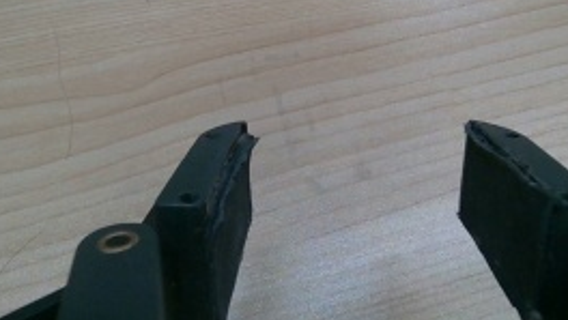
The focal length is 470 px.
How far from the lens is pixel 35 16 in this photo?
0.190 m

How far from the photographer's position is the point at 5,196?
0.155 m

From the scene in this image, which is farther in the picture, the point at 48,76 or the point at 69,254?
the point at 48,76

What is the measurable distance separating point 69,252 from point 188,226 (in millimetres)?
88

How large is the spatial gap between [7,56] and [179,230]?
147 mm

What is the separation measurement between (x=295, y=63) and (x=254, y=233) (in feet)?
0.221

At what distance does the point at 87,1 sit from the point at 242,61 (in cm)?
7.3

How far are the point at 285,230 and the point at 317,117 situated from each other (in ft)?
0.141

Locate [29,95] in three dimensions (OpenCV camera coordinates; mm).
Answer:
(-92, -24, 173)

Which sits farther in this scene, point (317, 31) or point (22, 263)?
point (317, 31)

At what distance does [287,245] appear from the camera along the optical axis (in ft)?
0.474

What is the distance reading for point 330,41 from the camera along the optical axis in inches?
7.09

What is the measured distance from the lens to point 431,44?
17.9 centimetres

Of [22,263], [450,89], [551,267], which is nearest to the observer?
[551,267]

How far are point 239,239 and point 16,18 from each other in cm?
15.5

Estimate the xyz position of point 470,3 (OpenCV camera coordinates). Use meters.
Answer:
(0.078, -0.066, 0.188)

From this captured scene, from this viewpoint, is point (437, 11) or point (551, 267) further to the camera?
point (437, 11)

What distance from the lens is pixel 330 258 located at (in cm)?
14.2

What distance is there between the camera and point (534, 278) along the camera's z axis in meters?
0.073

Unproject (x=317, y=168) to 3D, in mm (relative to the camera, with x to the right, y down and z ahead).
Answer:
(11, 3, 156)

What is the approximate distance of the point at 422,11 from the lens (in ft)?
0.612

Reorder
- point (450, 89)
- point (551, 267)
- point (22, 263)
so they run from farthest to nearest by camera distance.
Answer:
1. point (450, 89)
2. point (22, 263)
3. point (551, 267)

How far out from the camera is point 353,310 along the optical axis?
13.5cm
